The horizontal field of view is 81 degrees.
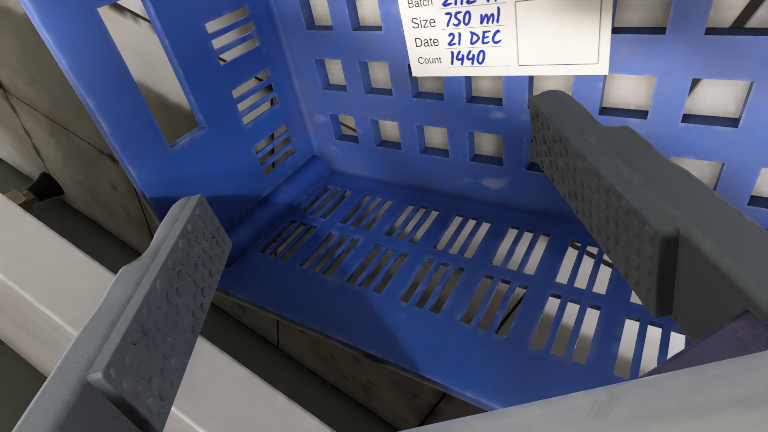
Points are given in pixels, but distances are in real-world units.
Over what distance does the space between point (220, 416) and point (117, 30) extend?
1.566 ft

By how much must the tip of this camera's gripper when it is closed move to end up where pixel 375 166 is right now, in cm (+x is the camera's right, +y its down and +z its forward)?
(-0.3, -3.1, 25.5)

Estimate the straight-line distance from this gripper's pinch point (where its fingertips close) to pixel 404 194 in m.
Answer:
0.24

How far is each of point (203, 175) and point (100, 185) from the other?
0.62m

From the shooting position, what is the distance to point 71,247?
0.22m

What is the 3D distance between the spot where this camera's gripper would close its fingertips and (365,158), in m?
0.26

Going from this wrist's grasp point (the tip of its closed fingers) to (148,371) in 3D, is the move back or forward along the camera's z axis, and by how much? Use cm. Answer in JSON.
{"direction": "back", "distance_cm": 4.6}

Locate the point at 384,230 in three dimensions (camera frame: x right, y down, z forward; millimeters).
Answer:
(0, 11, 350)

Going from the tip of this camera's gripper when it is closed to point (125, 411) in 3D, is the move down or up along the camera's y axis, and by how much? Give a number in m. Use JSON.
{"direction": "down", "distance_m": 0.053}

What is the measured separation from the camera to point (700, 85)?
24.6 cm

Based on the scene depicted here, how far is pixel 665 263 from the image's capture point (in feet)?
0.26

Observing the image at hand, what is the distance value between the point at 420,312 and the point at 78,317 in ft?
0.59

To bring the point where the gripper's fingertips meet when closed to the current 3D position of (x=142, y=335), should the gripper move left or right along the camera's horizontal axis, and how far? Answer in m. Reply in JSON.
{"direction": "left", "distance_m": 0.049}

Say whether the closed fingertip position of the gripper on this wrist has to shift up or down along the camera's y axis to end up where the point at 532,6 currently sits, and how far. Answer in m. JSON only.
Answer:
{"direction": "up", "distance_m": 0.105}

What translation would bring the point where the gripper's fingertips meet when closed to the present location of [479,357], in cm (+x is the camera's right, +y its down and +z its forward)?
(5.8, 9.1, 10.6)

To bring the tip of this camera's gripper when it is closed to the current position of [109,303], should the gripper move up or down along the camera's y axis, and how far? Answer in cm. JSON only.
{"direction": "down", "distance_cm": 3.3}

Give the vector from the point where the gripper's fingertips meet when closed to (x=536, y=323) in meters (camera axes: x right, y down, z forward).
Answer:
(0.093, 0.075, 0.117)

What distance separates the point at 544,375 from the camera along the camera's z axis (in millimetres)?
237

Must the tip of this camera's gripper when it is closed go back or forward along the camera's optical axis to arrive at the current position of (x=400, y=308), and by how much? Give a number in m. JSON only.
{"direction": "forward", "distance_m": 0.142}

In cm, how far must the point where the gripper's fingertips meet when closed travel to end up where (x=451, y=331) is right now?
15.4
